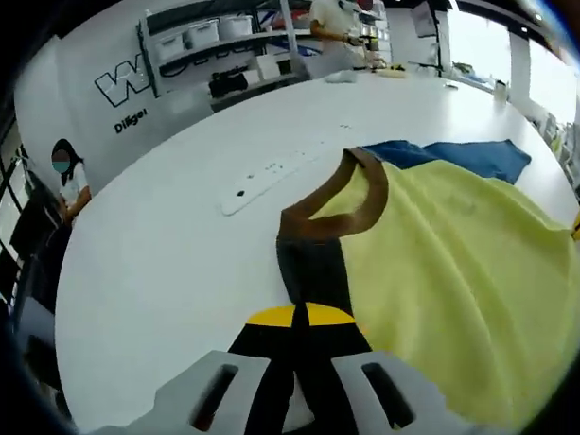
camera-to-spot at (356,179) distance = 0.199m
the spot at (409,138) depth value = 0.263m
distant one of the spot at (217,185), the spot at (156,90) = the spot at (156,90)
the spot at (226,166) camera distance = 0.299m
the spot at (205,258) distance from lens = 0.176m
